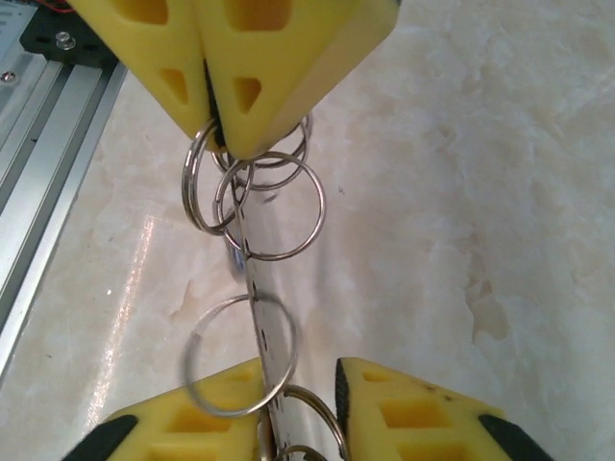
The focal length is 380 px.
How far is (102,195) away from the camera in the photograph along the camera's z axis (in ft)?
0.816

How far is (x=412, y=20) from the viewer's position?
14.44 inches

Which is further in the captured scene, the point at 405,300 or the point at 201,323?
the point at 405,300

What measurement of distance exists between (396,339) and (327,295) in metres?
0.050

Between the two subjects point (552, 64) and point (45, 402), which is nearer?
point (45, 402)

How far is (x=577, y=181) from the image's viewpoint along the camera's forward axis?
30.6 centimetres

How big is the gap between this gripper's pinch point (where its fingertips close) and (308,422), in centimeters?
13.3

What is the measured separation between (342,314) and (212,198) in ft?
0.382

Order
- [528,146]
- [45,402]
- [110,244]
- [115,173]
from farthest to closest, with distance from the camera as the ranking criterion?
1. [528,146]
2. [115,173]
3. [110,244]
4. [45,402]

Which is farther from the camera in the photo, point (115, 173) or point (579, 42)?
point (579, 42)

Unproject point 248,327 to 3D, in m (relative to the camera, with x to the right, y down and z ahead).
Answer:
(-0.035, 0.055, 0.225)

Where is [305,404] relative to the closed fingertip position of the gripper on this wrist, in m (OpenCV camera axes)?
(-0.002, 0.060, 0.118)

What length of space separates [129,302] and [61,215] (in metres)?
0.076

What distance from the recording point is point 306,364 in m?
0.220

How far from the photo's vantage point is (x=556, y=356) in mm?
241

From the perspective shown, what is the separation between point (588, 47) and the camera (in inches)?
15.11

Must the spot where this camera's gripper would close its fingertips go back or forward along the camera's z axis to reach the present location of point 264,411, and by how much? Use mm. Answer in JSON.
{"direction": "back", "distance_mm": 24}

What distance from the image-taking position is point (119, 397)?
201mm

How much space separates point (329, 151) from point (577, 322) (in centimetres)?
20.9

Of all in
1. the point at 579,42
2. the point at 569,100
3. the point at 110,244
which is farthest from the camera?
the point at 579,42

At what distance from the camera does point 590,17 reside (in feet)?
1.335

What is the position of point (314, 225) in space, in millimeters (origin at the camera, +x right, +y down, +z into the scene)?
(5, -6, 259)

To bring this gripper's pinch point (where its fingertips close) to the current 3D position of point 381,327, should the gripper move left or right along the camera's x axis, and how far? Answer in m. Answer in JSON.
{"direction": "right", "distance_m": 0.045}

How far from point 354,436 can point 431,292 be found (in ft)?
0.660

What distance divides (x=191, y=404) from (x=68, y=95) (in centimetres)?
29.6

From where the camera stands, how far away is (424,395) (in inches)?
2.76

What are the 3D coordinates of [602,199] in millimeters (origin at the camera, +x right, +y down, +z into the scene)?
(238, -28, 301)
